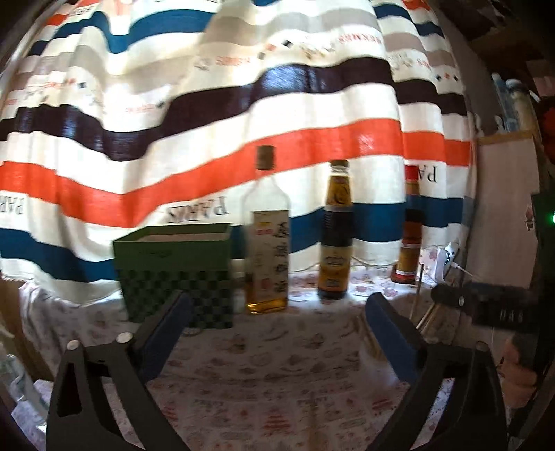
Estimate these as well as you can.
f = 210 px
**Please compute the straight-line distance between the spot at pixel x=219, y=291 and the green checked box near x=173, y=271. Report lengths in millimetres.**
about 67mm

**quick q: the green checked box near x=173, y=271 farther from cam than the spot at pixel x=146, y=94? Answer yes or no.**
no

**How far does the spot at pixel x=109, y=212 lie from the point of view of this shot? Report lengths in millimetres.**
about 299mm

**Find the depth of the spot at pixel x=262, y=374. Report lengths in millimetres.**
about 323mm

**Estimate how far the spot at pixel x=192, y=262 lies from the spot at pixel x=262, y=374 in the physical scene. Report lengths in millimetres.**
about 243mm

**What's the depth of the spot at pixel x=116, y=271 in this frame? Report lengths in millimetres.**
about 240mm

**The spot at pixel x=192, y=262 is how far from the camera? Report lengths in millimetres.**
about 255mm

